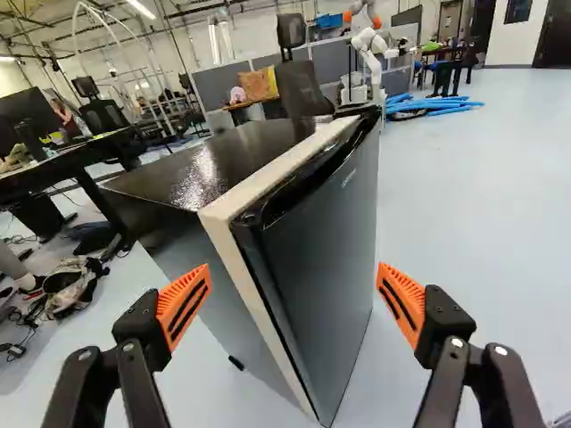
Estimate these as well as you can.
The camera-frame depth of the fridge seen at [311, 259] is 31.1 centimeters.
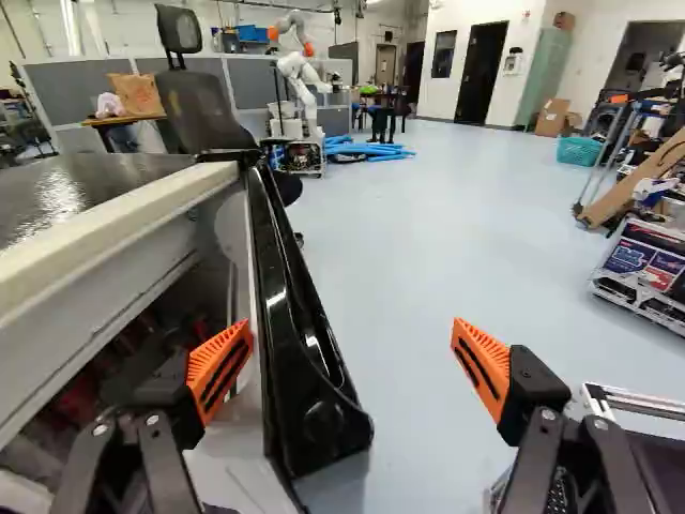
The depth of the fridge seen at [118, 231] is 23.5 centimeters.
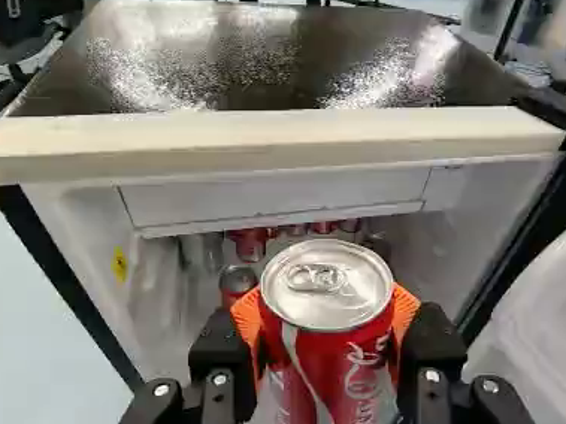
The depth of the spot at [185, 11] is 47.1 centimeters.
